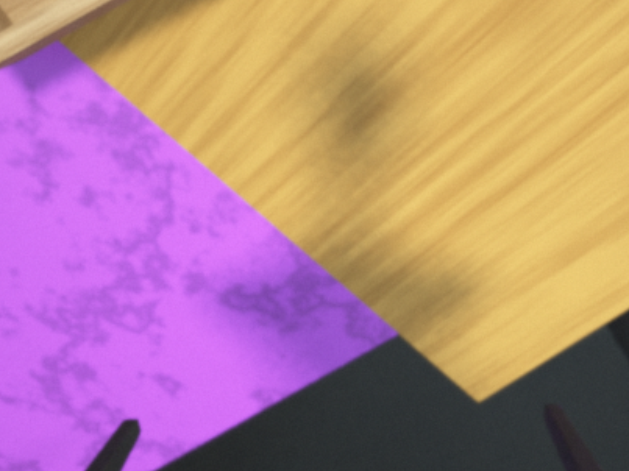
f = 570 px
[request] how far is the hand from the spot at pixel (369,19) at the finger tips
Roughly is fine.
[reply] Around 147 millimeters.
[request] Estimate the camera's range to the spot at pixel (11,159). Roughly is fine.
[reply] Around 234 millimeters.
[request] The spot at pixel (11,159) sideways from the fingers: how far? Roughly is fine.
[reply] 141 millimeters left.
